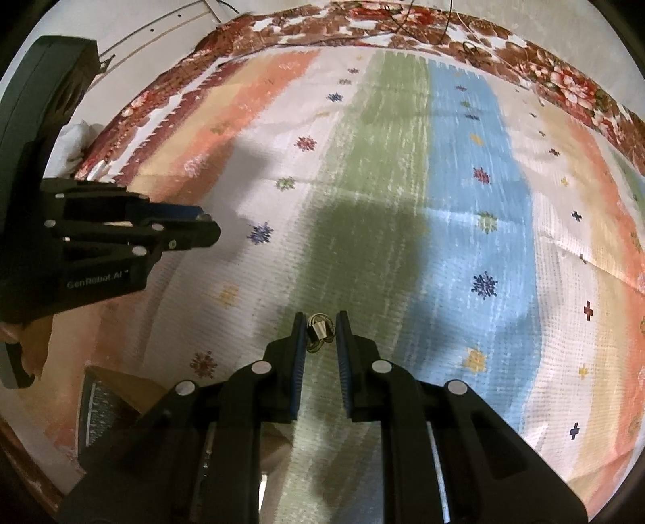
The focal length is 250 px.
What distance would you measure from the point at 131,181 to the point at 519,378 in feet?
1.68

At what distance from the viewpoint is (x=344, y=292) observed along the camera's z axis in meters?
0.18

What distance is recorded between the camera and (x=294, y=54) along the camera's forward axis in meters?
0.40

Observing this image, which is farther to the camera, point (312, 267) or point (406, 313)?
point (312, 267)

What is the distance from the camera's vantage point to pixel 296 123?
268 millimetres

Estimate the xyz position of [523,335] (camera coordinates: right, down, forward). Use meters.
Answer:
(0.156, 0.058, 0.138)

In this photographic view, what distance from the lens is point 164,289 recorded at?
0.19 metres

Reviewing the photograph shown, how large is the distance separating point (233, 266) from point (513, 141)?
1.201 ft

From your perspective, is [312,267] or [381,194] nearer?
[312,267]

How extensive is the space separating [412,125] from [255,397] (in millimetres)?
300

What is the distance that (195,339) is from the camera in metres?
0.17

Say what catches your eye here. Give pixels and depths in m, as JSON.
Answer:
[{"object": "small tangled trinket", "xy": [319, 331], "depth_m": 0.117}]

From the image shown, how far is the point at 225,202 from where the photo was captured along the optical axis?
22.7 centimetres

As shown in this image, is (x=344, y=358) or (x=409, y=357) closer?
(x=344, y=358)

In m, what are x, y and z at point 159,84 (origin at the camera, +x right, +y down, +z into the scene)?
(-0.479, -0.517, 0.462)

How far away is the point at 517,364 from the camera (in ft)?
0.42

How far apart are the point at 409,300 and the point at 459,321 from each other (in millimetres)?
42

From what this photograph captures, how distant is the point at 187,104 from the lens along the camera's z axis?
0.36m
